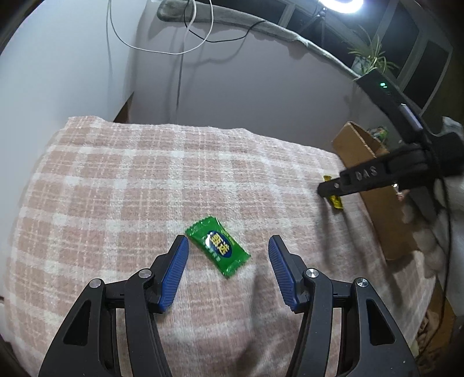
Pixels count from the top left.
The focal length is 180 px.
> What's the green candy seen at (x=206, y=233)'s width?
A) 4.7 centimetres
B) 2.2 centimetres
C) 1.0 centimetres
B)
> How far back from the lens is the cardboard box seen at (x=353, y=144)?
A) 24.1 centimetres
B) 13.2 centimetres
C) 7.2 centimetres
A)
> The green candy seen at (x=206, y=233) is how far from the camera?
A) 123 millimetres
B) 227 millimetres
A)
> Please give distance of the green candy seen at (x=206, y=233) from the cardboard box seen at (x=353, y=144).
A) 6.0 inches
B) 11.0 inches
B)
